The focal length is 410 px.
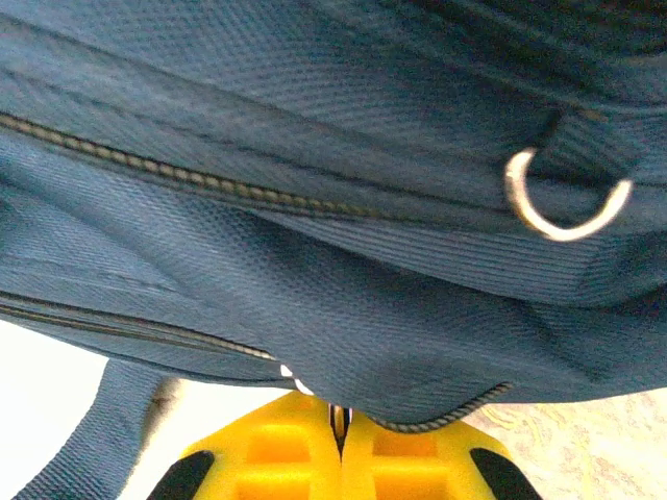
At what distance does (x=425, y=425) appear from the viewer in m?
0.064

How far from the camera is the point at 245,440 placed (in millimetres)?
67

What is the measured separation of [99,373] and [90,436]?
19 mm

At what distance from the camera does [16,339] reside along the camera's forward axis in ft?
0.431

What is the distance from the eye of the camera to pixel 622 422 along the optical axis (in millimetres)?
119

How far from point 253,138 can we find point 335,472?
0.155 ft

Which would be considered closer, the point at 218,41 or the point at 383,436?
the point at 218,41

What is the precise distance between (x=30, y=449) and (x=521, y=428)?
149 mm

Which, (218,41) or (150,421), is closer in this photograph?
(218,41)

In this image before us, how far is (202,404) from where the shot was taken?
0.125 meters

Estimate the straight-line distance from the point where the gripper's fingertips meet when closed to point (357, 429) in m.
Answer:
0.025

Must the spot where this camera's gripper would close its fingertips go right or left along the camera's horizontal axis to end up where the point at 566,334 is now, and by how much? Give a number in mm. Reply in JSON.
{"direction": "right", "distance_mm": 35}

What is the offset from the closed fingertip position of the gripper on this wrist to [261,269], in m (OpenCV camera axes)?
(-0.011, -0.033, -0.037)

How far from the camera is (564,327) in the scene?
63 millimetres

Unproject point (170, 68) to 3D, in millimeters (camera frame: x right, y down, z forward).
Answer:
(-19, -21, 46)

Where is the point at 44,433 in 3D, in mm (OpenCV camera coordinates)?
(-90, 57, 125)

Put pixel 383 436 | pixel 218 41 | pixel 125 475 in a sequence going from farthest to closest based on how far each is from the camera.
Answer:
pixel 125 475 → pixel 383 436 → pixel 218 41

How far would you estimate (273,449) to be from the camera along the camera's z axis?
71 mm

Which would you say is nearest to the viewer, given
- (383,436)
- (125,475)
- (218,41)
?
(218,41)

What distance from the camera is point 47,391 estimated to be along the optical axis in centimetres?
12.7

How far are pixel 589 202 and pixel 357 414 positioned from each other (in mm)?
51

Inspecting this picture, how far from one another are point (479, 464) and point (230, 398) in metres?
0.086

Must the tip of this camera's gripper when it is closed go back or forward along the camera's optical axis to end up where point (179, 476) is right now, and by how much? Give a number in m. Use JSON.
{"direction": "back", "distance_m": 0.036}

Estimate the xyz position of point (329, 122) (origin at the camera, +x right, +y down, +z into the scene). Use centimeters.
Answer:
(-0.1, -1.5, 4.9)

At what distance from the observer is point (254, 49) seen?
0.047 m
